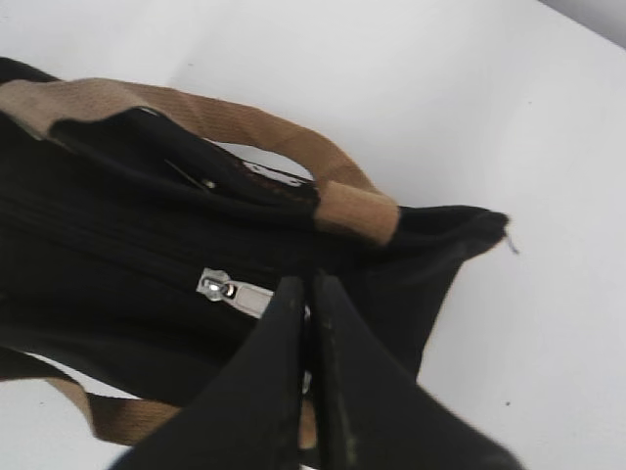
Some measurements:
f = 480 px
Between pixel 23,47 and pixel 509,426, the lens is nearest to pixel 509,426.
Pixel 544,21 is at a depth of 34.0 centimeters.
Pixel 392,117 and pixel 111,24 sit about 22.2 centimeters from each other.
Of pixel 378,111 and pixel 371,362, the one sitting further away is pixel 378,111.
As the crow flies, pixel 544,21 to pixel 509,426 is 27.7 centimeters.
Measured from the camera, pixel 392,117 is 34.2 centimeters away.
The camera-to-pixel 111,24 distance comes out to 36.5 centimeters.
